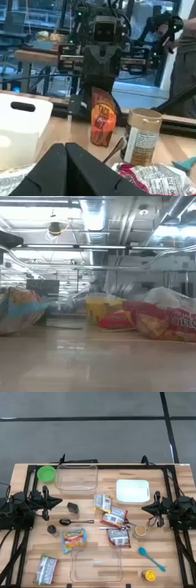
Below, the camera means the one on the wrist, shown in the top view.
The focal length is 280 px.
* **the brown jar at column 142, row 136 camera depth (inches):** 20.2
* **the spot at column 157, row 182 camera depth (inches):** 15.8
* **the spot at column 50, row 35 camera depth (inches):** 92.2
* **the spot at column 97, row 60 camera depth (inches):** 21.6
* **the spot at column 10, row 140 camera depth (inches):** 16.3
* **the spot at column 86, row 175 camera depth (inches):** 3.0
